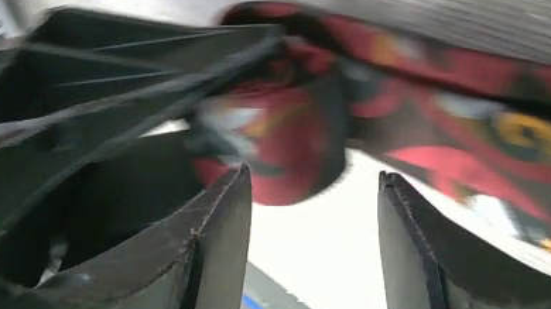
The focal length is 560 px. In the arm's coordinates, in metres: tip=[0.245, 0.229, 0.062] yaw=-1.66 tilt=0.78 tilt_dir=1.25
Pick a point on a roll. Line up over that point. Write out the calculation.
Roll: pixel (284, 147)
Spot straight below the gripper: (392, 119)
Error right in the image ≈ -0.022 m
Error up in the image ≈ -0.009 m
Image right, in the arm's axes = (cos(yaw), sin(yaw)) = (cos(-1.66), sin(-1.66)) = (-0.089, -0.996)
Image up, in the arm's axes = (-sin(yaw), cos(yaw)) = (0.996, -0.089)
Move = error right * image right + error up * image up = -0.022 * (-0.089, -0.996) + (-0.009) * (0.996, -0.089) = (-0.007, 0.023) m
New position = tip + move = (0.245, 0.229) + (-0.007, 0.023) = (0.238, 0.252) m
Distance to move = sqrt((-0.007)^2 + 0.023^2) = 0.024 m
Lined up to begin with (within 0.02 m)? 0.024 >= 0.02, so no
